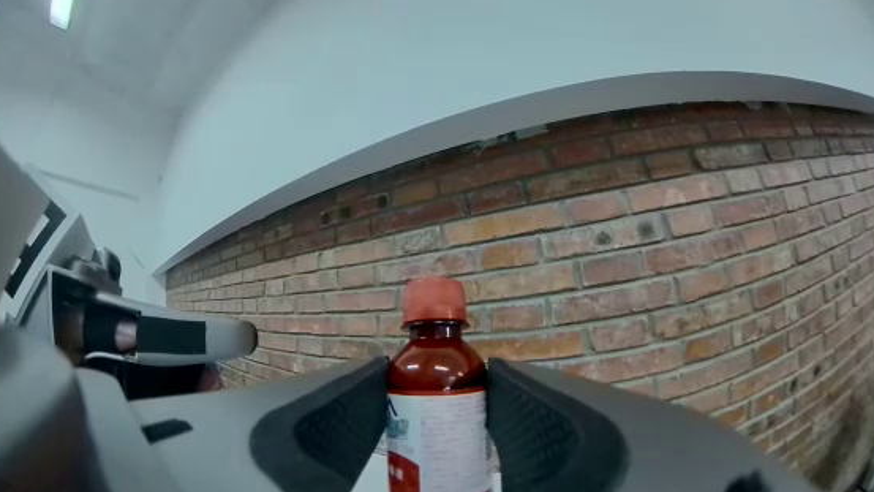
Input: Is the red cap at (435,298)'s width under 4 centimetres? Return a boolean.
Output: True
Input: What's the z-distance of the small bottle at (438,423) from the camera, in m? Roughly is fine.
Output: 0.08
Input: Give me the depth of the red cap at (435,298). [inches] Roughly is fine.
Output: 4
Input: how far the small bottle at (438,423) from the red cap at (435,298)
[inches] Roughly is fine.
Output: 2
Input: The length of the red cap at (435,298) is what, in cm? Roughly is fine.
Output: 3
